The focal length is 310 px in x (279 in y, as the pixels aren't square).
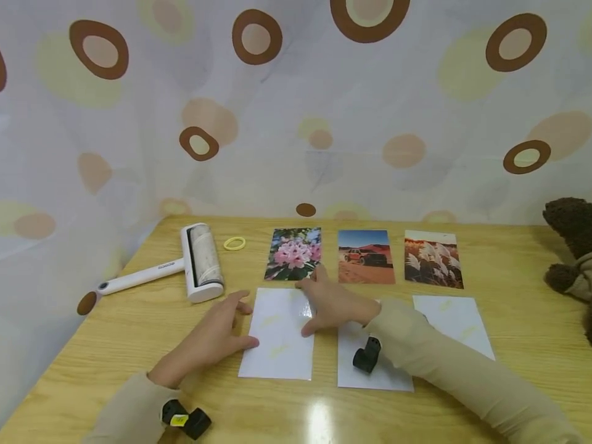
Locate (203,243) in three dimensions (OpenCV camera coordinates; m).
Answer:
(-0.172, 0.044, 0.591)

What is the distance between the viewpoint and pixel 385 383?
400mm

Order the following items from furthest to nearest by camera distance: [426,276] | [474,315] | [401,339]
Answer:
1. [426,276]
2. [474,315]
3. [401,339]

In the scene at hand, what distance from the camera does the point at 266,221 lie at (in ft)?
2.258

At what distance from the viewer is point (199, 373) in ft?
1.459

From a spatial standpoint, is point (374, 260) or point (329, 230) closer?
point (374, 260)

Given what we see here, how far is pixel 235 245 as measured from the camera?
63.9cm

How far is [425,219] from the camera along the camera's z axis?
621mm

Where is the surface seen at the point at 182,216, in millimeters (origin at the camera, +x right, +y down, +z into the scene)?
(-256, -14, 725)

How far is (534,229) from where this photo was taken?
60.8 centimetres

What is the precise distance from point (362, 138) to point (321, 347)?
0.385m

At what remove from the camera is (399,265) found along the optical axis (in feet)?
1.832

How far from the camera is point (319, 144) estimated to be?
547mm

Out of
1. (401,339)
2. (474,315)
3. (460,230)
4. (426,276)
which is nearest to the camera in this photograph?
(401,339)

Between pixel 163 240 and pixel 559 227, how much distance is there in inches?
30.04

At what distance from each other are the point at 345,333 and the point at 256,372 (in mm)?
141

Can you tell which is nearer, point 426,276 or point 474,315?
point 474,315

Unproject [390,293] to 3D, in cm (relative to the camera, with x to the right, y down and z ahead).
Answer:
(16.1, 13.5, 50.7)

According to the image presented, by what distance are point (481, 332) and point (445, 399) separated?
0.415ft

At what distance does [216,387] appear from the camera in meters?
0.426

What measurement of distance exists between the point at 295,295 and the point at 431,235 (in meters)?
0.314

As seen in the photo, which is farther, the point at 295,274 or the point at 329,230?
the point at 329,230

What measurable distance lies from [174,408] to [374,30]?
573 mm
